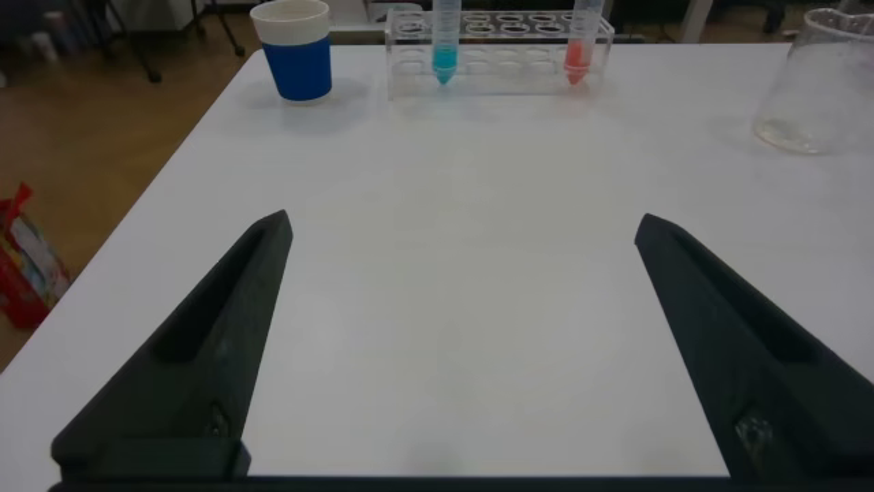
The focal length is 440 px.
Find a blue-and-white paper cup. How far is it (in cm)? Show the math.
Pixel: (298, 69)
Edge pixels: (265, 52), (329, 51)
Span in the image = √((329 − 265)² + (52 − 51)²) = 64 px
Actual span ≈ 6.3 cm
Distance = focal length × actual span / span in the image = 440 × 6.3 / 64 = 43.3 cm
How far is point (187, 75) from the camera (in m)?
2.306
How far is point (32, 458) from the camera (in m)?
0.216
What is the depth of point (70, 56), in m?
2.497
